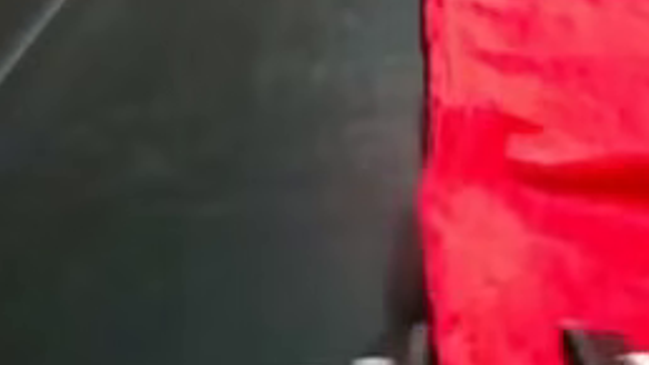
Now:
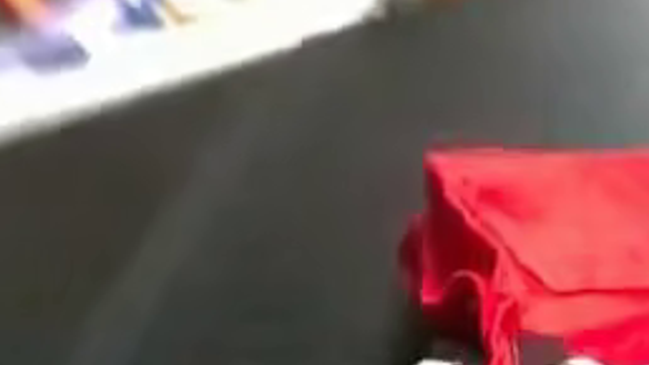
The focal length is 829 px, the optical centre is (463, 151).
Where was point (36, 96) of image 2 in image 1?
out of view
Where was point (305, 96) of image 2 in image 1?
out of view
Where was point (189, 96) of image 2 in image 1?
out of view
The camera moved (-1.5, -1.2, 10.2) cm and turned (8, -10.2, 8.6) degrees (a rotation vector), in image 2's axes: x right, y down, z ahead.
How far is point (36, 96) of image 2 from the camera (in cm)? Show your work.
Match in image 1: out of view, so can't triangulate
Depth ≈ 74.8 cm
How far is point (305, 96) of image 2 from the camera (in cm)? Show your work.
Match in image 1: out of view, so can't triangulate
Depth ≈ 52.0 cm
